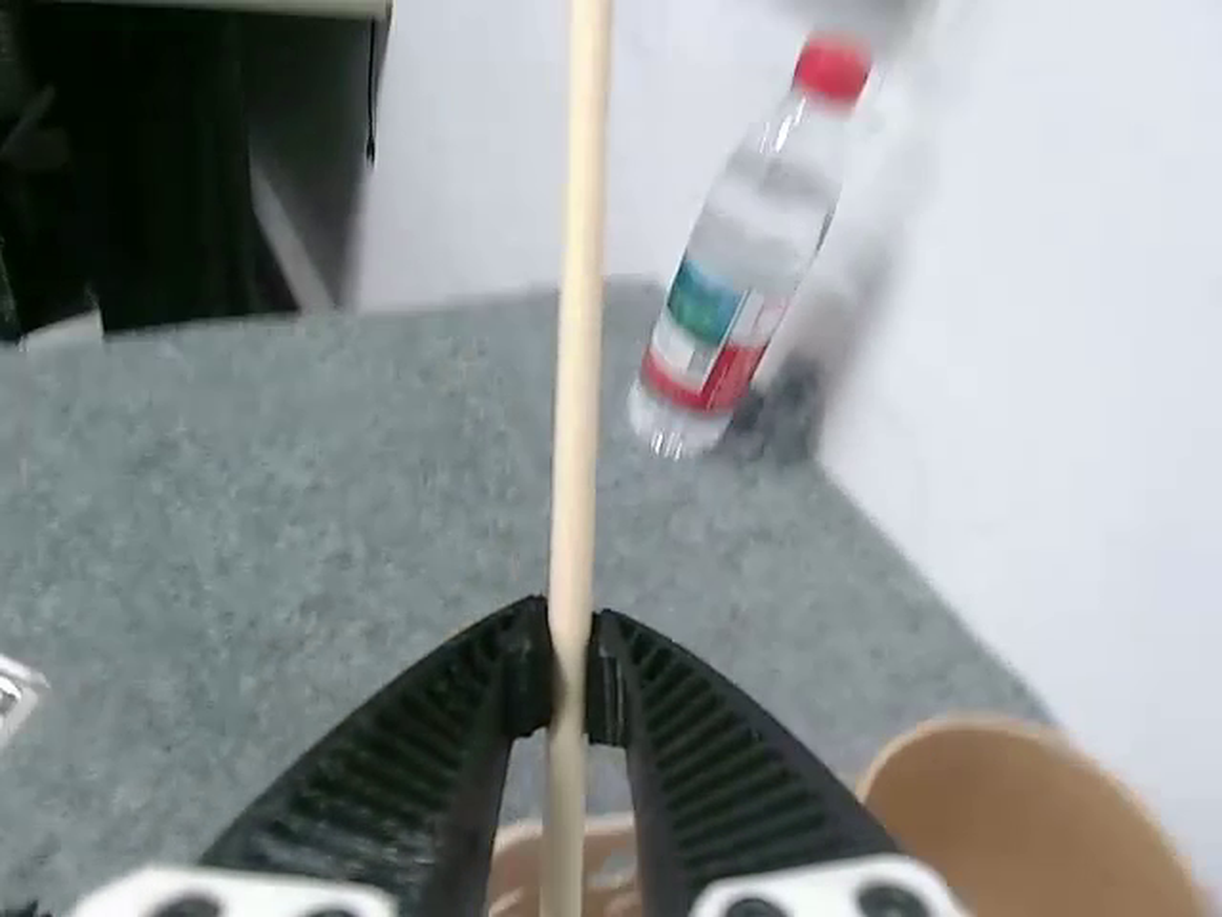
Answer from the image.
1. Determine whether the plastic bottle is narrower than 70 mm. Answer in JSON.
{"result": true}
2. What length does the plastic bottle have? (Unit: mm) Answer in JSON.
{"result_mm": 226}
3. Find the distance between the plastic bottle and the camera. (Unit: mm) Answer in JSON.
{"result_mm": 407}
